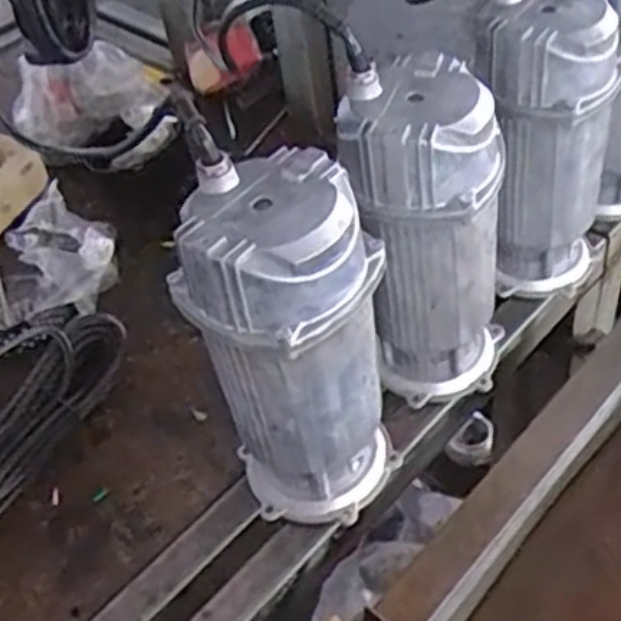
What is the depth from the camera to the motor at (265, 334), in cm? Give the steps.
Opposite edges: (284, 147), (288, 521)
Physical span across the view ≈ 28.8 cm
Apparent span = sqrt((288 - 284)^2 + (521 - 147)^2) = 374 px
Focal length ≈ 840 px
Distance = focal length * physical span / apparent span = 840 * 28.8 / 374 = 64.7 cm
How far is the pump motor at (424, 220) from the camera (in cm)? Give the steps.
Opposite edges: (404, 56), (467, 392)
Physical span across the view ≈ 29.3 cm
Apparent span = sqrt((467 - 404)^2 + (392 - 56)^2) = 342 px
Distance = focal length * physical span / apparent span = 840 * 29.3 / 342 = 72.0 cm
